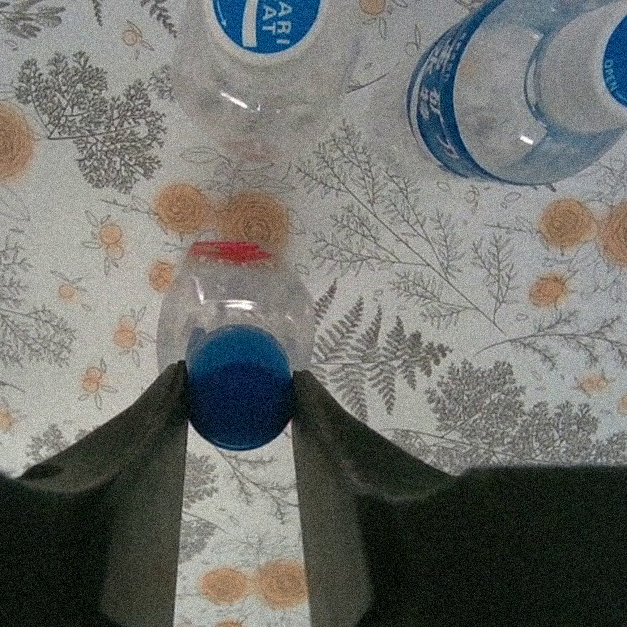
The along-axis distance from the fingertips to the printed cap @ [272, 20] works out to 2.8 inches.
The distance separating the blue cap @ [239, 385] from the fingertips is 0.7 inches.
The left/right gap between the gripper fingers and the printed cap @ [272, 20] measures 0.3 inches to the right.
